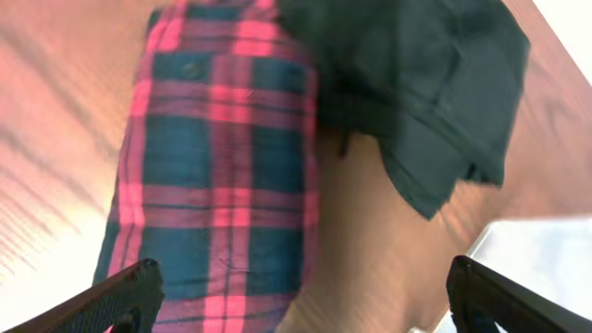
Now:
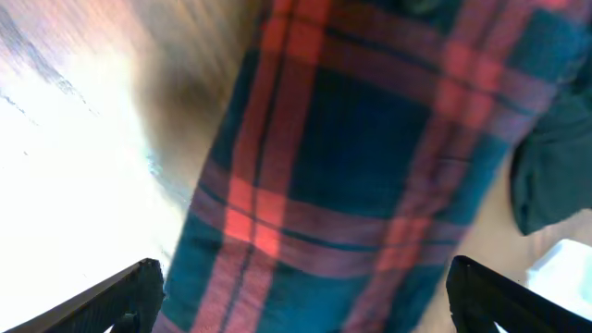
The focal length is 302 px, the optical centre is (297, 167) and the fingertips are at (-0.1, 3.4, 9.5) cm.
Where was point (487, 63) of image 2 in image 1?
[241, 90]
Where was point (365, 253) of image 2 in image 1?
[194, 211]
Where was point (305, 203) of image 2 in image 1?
[152, 185]
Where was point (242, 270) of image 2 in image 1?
[128, 239]
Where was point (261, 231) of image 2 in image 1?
[135, 211]
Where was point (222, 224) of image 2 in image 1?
[119, 216]
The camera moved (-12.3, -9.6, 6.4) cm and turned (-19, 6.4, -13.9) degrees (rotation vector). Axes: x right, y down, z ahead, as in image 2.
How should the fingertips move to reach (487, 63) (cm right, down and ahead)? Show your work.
In image 1: (241, 90)
Lens distortion: small
Corrected for the turn = (241, 90) rotated by (19, -6.4, 13.9) degrees = (231, -54)
Disparity in x = 231 − 487 = -256 px
Pixels from centre = 231 − 297 = -66 px
Depth = (focal length × move right − pixels from centre × move ahead) / disparity = (302 × (-12.3) − (-66) × 6.4) / (-256) = (-3714.6 − (-422.4)) / (-256) = -3292.2 / (-256) = 12.9 cm
Right of the camera = (x − centre x) × depth / focal length = (487 − 297) × 12.9 / 302 = 8.1 cm
Down from the camera = (y − centre y) × depth / focal length = (63 − 167) × 12.9 / 302 = -4.4 cm
Offset = (right, down, depth) − fingertips = (8.1, -4.4, 12.9) − (-0.1, 3.4, 9.5) = (8.2, -7.8, 3.4) cm
Between the fingers? no
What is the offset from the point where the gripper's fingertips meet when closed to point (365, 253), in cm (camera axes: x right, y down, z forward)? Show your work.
In image 1: (194, 211)
Lens distortion: small
Corrected for the turn = (194, 211) rotated by (19, -6.4, 13.9) degrees = (156, 78)
Disparity in x = 156 − 365 = -209 px
Pixels from centre = 156 − 297 = -141 px
Depth = (focal length × move right − pixels from centre × move ahead) / disparity = (302 × (-12.3) − (-141) × 6.4) / (-209) = (-3714.6 − (-902.4)) / (-209) = -2812.2 / (-209) = 13.5 cm
Right of the camera = (x − centre x) × depth / focal length = (365 − 297) × 13.5 / 302 = 3.0 cm
Down from the camera = (y − centre y) × depth / focal length = (253 − 167) × 13.5 / 302 = 3.8 cm
Offset = (right, down, depth) − fingertips = (3.0, 3.8, 13.5) − (-0.1, 3.4, 9.5) = (3.1, 0.4, 4.0) cm
Between the fingers? no
